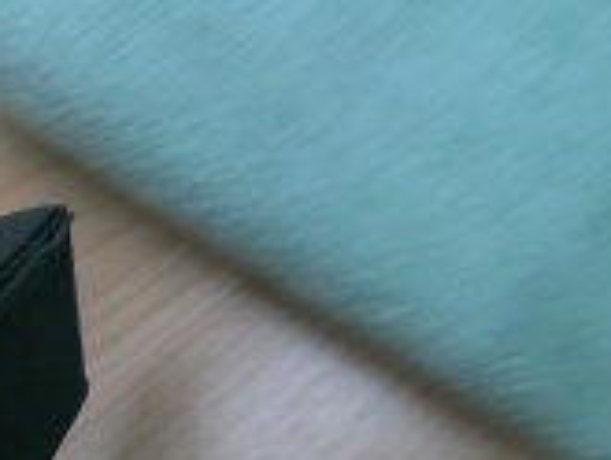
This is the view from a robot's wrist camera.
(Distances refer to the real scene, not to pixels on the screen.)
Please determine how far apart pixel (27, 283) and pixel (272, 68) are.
Approx. 0.073 m
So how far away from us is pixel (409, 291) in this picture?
Approx. 0.124 m
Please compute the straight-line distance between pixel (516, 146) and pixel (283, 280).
Approx. 0.045 m
